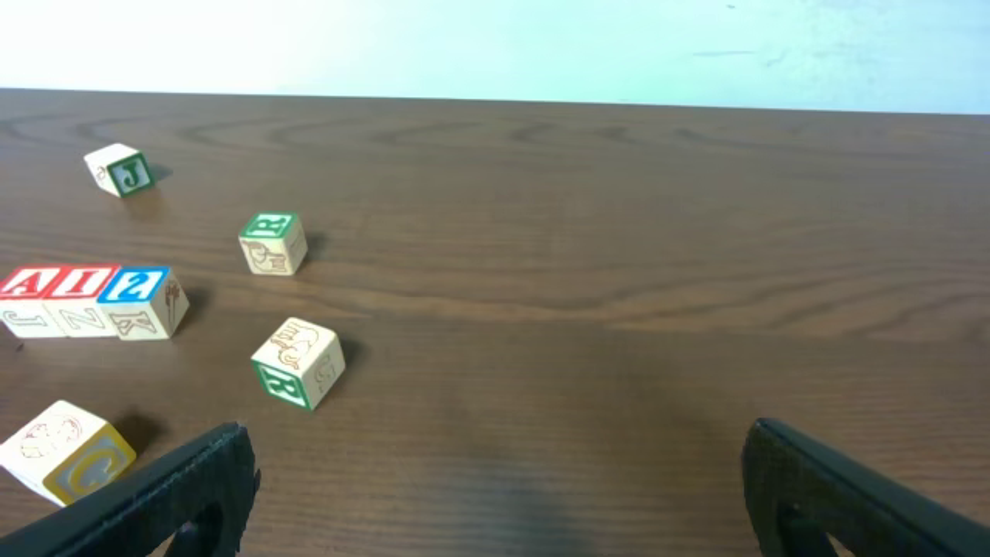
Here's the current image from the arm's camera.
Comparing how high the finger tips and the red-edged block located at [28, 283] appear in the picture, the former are lower.
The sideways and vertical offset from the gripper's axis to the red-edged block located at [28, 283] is 25.9 centimeters to the left and 4.8 centimeters down.
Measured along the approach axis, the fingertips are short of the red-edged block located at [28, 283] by 17.7 centimeters.
